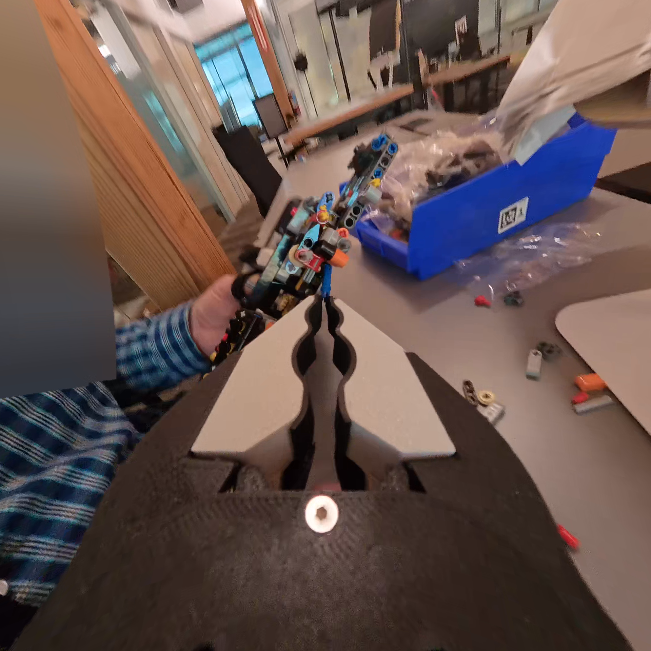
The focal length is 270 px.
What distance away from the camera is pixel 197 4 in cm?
410.8

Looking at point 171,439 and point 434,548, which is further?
point 171,439

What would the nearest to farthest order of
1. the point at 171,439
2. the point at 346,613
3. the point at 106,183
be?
the point at 346,613 < the point at 171,439 < the point at 106,183

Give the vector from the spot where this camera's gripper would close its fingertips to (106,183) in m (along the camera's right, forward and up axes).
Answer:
(-0.428, 0.381, 0.263)

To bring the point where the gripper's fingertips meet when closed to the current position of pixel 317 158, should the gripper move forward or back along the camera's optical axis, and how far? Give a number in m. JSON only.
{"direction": "forward", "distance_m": 1.250}

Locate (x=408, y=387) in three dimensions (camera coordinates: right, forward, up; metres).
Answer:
(0.025, 0.081, -0.018)

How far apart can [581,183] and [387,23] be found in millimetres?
2035

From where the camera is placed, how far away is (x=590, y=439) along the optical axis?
0.177 meters

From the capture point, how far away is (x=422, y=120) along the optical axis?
4.010 ft

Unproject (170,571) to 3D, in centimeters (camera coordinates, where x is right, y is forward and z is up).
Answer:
(-2.4, 4.3, -3.8)

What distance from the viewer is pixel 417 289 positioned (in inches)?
13.63

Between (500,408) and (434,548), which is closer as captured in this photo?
(434,548)

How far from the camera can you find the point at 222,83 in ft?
16.286

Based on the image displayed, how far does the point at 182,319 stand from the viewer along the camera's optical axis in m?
0.306

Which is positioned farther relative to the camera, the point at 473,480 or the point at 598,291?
the point at 598,291

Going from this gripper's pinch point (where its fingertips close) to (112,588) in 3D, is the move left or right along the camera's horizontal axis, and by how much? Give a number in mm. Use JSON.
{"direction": "left", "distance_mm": 32}

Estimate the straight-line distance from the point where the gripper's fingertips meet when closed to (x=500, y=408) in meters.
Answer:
0.157

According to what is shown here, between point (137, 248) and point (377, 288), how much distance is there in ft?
1.852

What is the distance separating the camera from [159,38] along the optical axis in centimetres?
363.9

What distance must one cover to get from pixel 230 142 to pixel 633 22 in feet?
3.458

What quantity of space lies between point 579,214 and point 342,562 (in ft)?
1.569

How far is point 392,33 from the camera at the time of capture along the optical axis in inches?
63.39

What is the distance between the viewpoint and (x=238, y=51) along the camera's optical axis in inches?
186.05

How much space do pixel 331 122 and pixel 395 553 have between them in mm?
1907

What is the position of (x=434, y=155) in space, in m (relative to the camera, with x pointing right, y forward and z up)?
(0.140, 0.353, 0.220)

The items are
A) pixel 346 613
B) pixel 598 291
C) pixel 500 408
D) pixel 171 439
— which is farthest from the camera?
pixel 598 291
